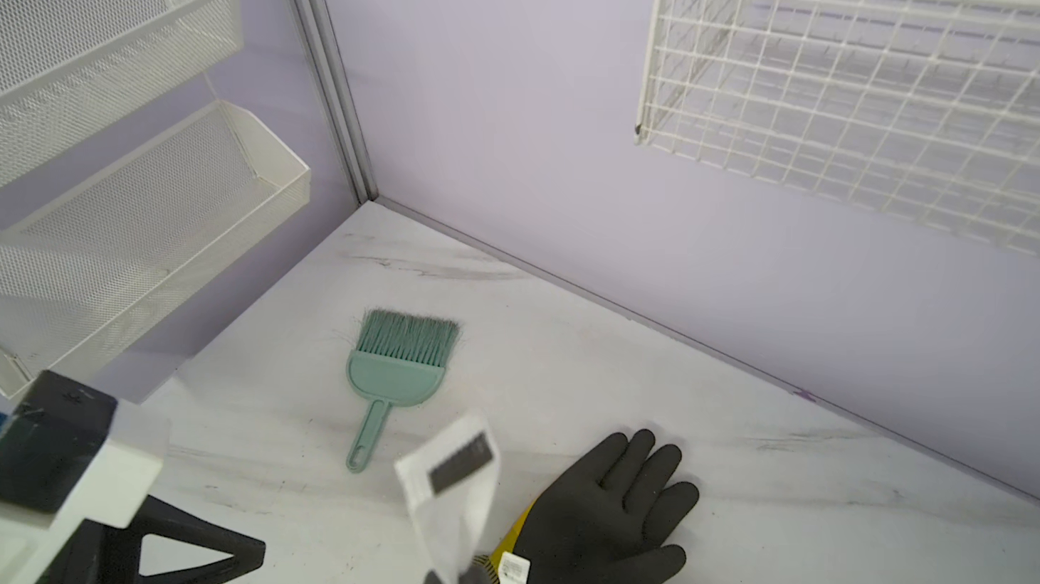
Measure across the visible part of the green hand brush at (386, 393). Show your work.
Actual size ≈ 18.4 cm
Edge pixels: (361, 470), (413, 316)
Apparent size = √((413 - 361)² + (470 - 316)²) = 163 px
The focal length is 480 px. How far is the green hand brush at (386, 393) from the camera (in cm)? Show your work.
Distance from the camera = focal length × actual size / apparent size = 480 × 18.4 / 163 = 54.2 cm
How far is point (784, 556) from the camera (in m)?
0.41
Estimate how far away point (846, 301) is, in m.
0.42
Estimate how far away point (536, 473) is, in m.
0.47
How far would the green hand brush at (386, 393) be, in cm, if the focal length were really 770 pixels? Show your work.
Distance from the camera = focal length × actual size / apparent size = 770 × 18.4 / 163 = 86.9 cm
